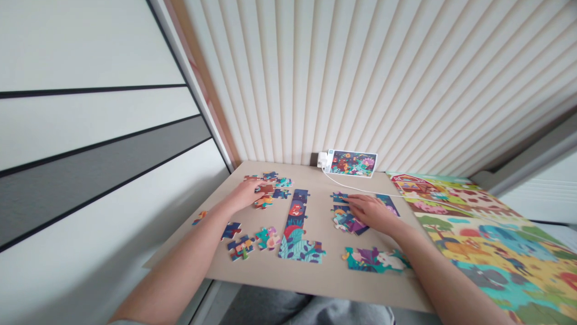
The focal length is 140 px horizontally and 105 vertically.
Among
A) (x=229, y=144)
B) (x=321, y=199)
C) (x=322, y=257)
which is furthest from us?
(x=229, y=144)

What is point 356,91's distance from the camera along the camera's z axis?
3.018 feet

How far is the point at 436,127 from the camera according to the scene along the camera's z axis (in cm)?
39.2

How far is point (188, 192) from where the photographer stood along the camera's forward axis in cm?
46.2

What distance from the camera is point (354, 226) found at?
33.6 cm

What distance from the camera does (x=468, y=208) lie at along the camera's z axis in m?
0.380

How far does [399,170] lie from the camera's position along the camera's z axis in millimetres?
521

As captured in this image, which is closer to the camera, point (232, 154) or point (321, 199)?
point (321, 199)

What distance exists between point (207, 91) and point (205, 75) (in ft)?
0.174

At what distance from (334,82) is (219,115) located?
2.633 ft

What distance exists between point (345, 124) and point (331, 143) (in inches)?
8.86

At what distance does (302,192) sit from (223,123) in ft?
1.340

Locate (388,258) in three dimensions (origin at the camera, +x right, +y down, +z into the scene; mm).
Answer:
(207, 262, 276)

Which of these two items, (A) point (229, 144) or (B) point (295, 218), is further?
(A) point (229, 144)

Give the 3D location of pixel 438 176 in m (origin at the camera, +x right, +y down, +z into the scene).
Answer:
(0.585, 0.071, 0.508)

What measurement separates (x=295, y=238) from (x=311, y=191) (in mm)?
178

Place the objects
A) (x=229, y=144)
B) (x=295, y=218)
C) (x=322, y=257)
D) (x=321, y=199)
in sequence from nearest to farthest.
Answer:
(x=322, y=257)
(x=295, y=218)
(x=321, y=199)
(x=229, y=144)

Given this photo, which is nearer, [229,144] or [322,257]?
[322,257]

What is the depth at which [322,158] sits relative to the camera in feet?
1.584

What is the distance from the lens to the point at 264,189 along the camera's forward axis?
1.481 ft

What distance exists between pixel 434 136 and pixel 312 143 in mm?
854

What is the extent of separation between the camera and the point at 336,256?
28.5 centimetres

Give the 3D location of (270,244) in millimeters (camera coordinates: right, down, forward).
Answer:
(-39, 235, 311)
